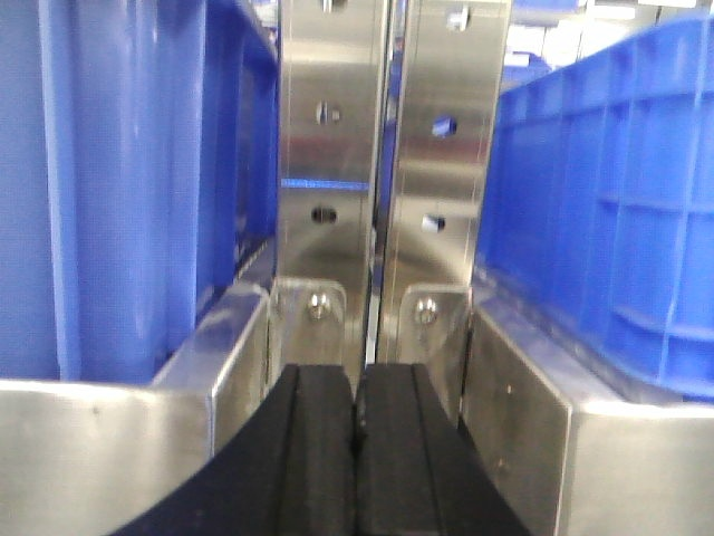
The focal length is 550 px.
Q: Please report the distance between the lens and the steel uprights at (x=421, y=168). Tell me briefly.
A: The steel uprights at (x=421, y=168) sit about 290 millimetres away.
Q: camera to the surface at (x=336, y=165) distance pls
Tell me briefly.
A: Approximately 273 millimetres.
Q: Tell me if the surface at (x=312, y=200) is nearer to the camera than 500 millimetres. Write 1 for yes and 0 for no.
A: 1
